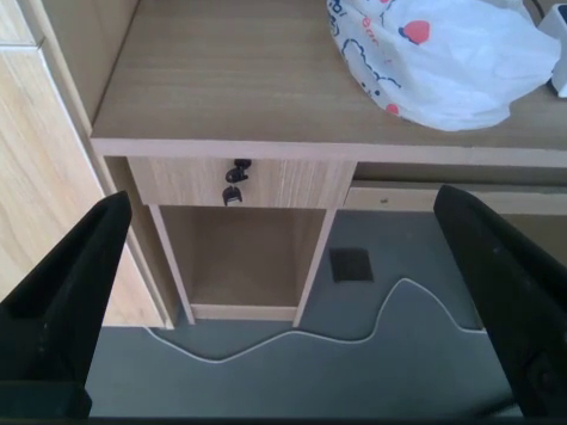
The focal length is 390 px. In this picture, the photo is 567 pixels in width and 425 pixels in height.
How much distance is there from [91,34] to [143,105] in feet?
0.32

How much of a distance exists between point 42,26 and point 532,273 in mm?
416

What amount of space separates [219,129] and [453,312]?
899 mm

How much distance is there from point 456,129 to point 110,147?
39.6 cm

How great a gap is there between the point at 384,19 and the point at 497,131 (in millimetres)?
192

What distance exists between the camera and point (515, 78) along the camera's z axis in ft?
1.48

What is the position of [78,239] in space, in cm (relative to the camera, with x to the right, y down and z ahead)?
(-5.3, 0.7, 9.7)

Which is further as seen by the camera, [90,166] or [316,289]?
[316,289]

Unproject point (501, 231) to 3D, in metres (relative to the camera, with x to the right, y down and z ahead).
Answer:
(0.056, 0.005, 0.108)

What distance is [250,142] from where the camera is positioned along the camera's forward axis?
44.8 cm

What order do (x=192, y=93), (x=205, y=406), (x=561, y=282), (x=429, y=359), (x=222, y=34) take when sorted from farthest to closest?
(x=429, y=359) → (x=205, y=406) → (x=222, y=34) → (x=192, y=93) → (x=561, y=282)

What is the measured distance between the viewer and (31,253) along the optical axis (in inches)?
24.52

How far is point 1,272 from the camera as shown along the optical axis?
675mm

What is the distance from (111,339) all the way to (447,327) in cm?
85.8

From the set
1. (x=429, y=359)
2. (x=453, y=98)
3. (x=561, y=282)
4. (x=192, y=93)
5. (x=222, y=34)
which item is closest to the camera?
(x=561, y=282)

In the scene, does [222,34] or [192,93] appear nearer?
[192,93]

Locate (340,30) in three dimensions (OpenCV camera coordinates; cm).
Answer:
(6.8, -22.1, 49.2)

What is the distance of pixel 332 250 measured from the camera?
114.5 cm

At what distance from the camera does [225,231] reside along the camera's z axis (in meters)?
1.01

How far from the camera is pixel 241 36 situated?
22.29 inches

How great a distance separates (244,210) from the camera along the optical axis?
104.6 centimetres

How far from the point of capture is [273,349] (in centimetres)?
98.4
